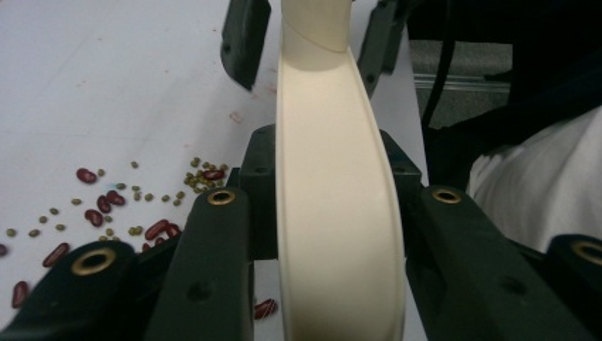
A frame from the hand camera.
Question: Taking point 439,201 as the closer one, how much farther is point 469,100?
Answer: by 121.1 cm

Question: Point 538,307 or point 37,223, which one's closer?
Answer: That's point 538,307.

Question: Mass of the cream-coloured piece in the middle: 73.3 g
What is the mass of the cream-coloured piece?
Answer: 73.3 g

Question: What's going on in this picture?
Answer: A dark gripper with a long cream-coloured piece down its middle is held over a pale table where dark red beans and small green beans are scattered.

Question: How far into the scene is point 234,29, counting from the camera?
Answer: 12.2 cm.

Question: What is the depth value of the point seen at 334,213?
Answer: The camera is 7.3 cm from the point seen at 334,213.

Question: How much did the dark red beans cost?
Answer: The photo can't tell me that.

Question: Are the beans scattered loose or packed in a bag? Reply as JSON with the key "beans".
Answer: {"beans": "scattered loose"}

